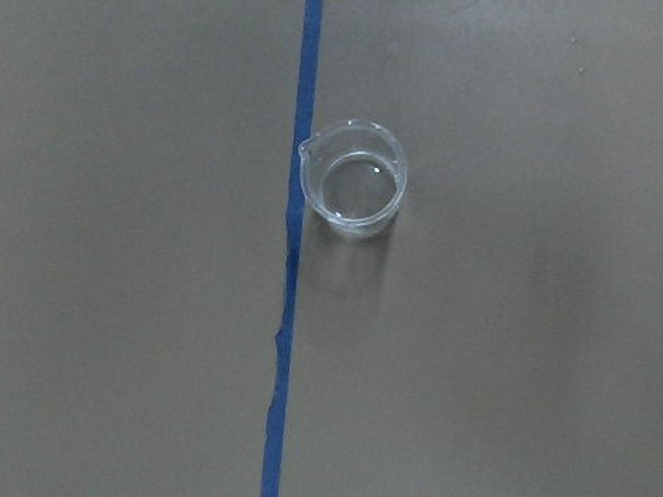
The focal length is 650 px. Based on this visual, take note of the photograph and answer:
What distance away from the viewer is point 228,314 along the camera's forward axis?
0.362m

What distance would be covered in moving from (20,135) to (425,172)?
23.1 centimetres

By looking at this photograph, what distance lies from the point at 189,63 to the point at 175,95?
0.065 feet

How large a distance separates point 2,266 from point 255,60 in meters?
0.184

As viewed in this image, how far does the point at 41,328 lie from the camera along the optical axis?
0.372m

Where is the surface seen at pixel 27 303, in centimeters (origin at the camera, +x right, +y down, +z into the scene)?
(-17.1, 3.1, 37.4)

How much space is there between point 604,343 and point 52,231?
0.313 meters

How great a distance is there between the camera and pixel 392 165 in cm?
35.9

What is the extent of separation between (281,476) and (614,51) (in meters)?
0.297

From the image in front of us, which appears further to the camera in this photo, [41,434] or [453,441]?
[41,434]

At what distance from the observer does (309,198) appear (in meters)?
0.348

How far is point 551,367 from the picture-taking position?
0.342 m

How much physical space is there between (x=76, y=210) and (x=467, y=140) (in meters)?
0.223

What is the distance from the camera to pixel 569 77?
1.159ft

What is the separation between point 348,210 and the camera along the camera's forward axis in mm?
359

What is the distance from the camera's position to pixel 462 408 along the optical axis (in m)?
0.345

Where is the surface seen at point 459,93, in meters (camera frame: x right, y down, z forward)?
(0.071, -0.086, 0.359)

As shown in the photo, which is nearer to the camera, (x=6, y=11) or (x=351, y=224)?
(x=351, y=224)

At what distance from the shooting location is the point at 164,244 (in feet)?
1.209

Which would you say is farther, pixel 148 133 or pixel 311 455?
pixel 148 133

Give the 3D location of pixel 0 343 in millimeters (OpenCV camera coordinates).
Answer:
(-186, 54, 373)
